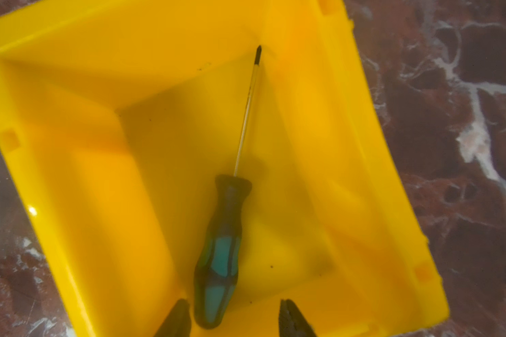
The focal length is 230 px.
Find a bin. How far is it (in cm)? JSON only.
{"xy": [55, 89], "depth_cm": 9.8}
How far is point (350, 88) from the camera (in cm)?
7.2
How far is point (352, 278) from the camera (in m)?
0.128
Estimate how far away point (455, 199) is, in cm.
15.0
